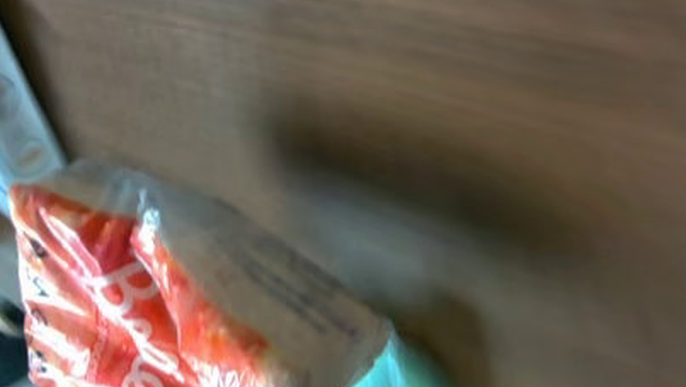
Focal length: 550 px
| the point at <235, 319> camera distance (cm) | 8.3 |
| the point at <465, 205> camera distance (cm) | 10.5 |
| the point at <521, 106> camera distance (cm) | 8.7 |
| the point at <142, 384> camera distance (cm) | 11.1 |
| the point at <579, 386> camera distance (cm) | 11.8 |
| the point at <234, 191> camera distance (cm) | 14.9 |
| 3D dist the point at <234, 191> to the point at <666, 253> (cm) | 9.9 |
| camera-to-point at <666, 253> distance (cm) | 8.8 |
